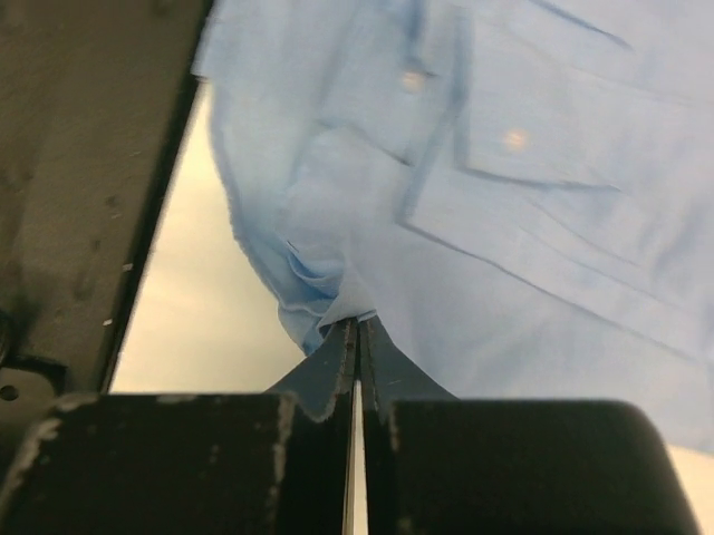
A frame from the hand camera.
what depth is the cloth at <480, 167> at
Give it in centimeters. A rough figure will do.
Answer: 20 centimetres.
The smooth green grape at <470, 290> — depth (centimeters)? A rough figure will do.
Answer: Smooth green grape not visible.
